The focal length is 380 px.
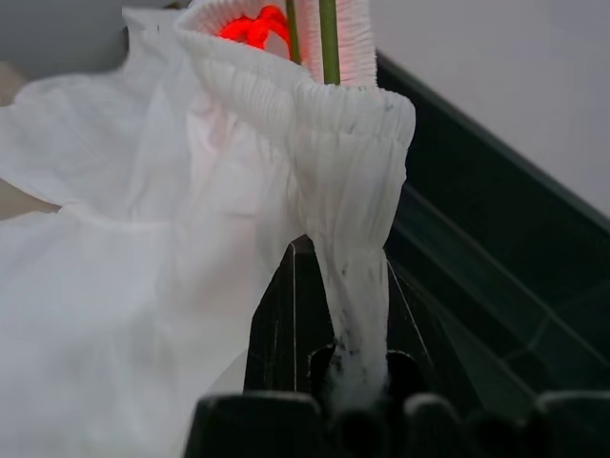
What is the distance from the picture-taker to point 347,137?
6.4 cm

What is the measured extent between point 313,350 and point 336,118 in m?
0.038

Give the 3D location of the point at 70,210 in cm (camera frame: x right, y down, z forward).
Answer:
(-16.7, -1.2, 27.0)

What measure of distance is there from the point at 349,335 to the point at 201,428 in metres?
0.027

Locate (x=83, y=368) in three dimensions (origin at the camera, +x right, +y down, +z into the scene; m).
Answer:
(-0.123, 0.080, 0.211)

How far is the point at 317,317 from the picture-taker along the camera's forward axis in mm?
62

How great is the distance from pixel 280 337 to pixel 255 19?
0.381 feet

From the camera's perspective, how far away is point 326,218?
0.067m

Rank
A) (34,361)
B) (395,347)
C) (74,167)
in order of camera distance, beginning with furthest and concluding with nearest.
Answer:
(74,167) > (34,361) > (395,347)

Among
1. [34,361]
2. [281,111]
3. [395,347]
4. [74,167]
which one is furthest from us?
[74,167]

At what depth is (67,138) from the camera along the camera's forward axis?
318mm

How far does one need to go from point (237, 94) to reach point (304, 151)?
0.056m

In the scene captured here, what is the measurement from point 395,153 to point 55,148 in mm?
334

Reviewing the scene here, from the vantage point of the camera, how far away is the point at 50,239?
0.255m

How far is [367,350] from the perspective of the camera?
61 millimetres

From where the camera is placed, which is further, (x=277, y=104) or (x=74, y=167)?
(x=74, y=167)

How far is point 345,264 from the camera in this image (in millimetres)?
65

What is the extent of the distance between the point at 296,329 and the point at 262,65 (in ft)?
0.243

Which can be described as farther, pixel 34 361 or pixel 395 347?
pixel 34 361

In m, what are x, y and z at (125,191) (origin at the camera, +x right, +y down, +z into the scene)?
(-0.133, -0.027, 0.285)

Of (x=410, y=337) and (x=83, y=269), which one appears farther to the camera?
(x=83, y=269)

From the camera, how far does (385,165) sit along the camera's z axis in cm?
6.4

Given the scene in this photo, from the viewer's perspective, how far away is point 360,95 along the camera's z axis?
62mm
